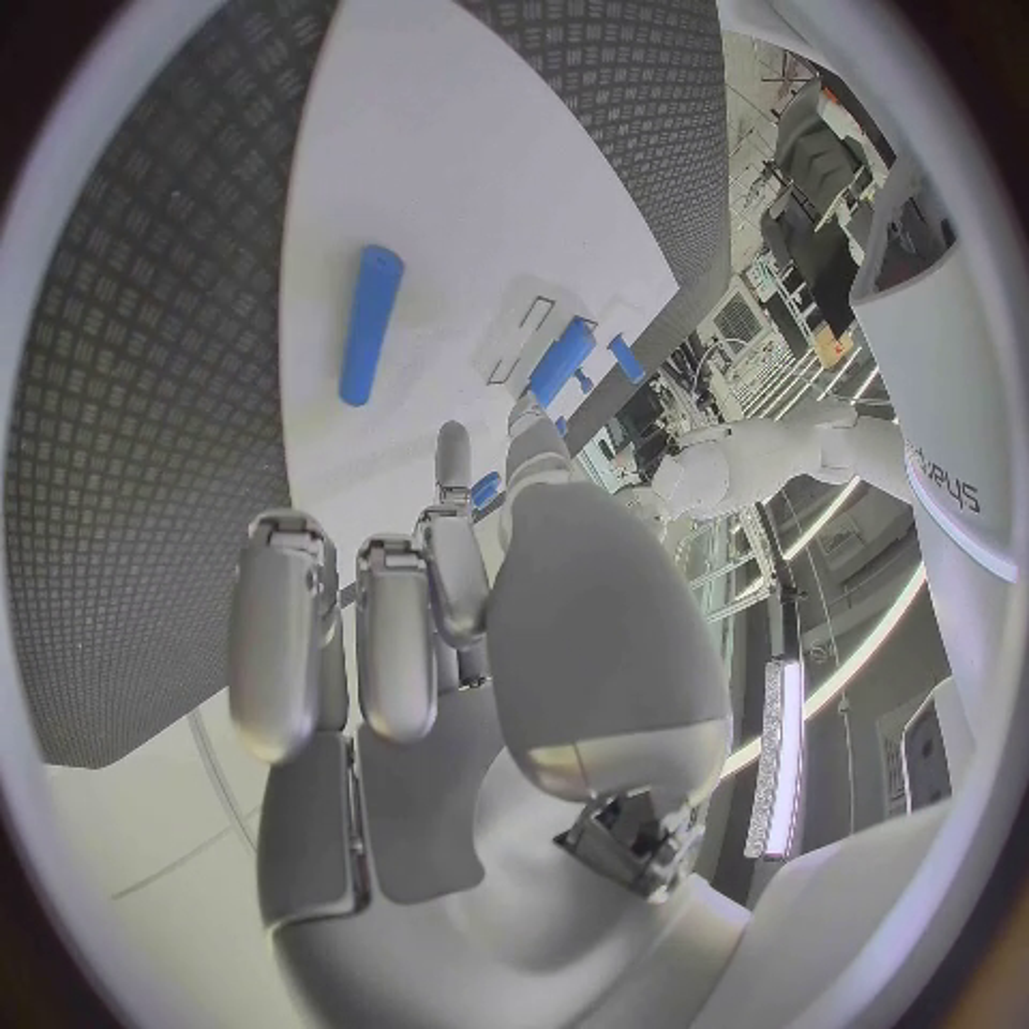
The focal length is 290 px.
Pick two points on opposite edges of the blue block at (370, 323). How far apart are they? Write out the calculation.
Physical size ≈ 4.8 cm
Opposite edges: (356, 403), (384, 249)
Size in pixels = √((384 − 356)² + (403 − 249)²) = 157 px
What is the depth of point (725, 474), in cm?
34.5
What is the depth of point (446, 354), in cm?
14.2
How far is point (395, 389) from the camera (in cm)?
13.5
